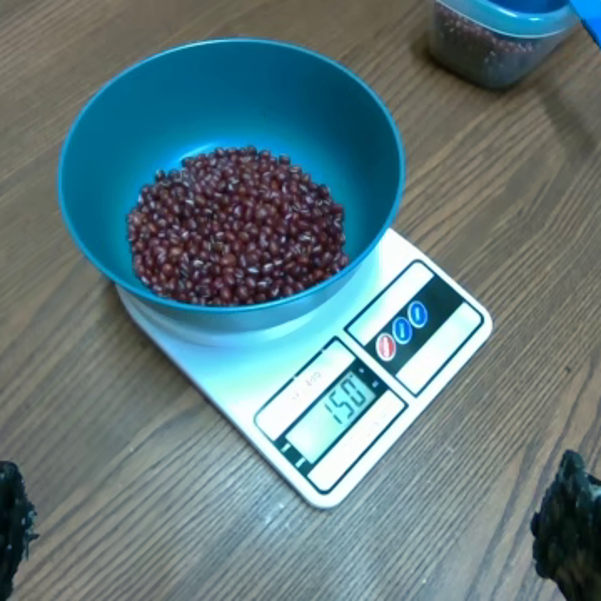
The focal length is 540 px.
vertical aim offset for the bowl located at 234,92, gripper frame - Up 0.042 m.
lateral correction for the display located at 349,398 - Right 0.031 m.
the bowl located at 234,92 left/right from fingers - Left 0.036 m.
fingertip approach distance the bowl located at 234,92 - 0.271 m.
the display located at 349,398 forward distance from tips along the approach axis - 0.174 m.
